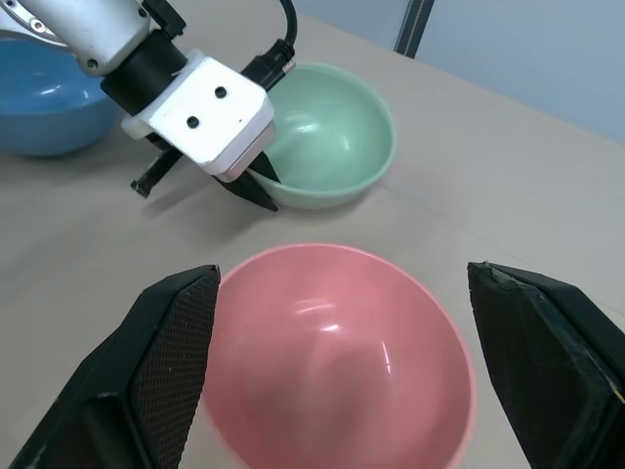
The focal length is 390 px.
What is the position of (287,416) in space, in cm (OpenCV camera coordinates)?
(-1.1, 10.3, 21.6)

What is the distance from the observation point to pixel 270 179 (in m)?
0.29

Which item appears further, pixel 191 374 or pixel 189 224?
pixel 189 224

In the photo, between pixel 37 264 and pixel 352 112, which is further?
pixel 352 112

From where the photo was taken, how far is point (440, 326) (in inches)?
8.72

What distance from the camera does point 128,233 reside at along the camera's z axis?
0.897ft

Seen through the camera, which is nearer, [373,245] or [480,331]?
[480,331]

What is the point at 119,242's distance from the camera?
266mm

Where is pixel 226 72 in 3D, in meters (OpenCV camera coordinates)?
(-0.041, -0.081, 0.192)

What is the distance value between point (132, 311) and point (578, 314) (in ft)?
0.26

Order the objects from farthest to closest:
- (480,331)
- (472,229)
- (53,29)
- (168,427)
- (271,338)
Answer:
1. (472,229)
2. (271,338)
3. (53,29)
4. (480,331)
5. (168,427)

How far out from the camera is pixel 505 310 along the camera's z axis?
0.08 meters

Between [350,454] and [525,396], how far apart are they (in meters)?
0.16

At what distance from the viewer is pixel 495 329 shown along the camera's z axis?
85 mm

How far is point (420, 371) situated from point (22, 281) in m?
0.25

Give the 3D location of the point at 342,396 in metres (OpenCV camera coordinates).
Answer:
(0.021, 0.096, 0.229)

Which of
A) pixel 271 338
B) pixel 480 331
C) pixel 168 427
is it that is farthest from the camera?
pixel 271 338

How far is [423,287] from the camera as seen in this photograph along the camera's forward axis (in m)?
0.23

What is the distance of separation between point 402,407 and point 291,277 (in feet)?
0.33

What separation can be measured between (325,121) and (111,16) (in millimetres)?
212

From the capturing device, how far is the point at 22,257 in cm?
24.5

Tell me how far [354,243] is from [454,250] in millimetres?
90

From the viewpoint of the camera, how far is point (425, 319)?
0.23 meters
